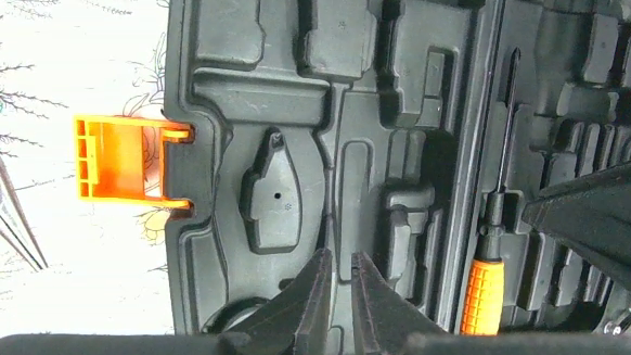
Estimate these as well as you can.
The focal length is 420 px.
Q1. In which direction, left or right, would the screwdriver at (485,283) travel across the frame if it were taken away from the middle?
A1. right

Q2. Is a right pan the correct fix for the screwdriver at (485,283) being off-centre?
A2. yes

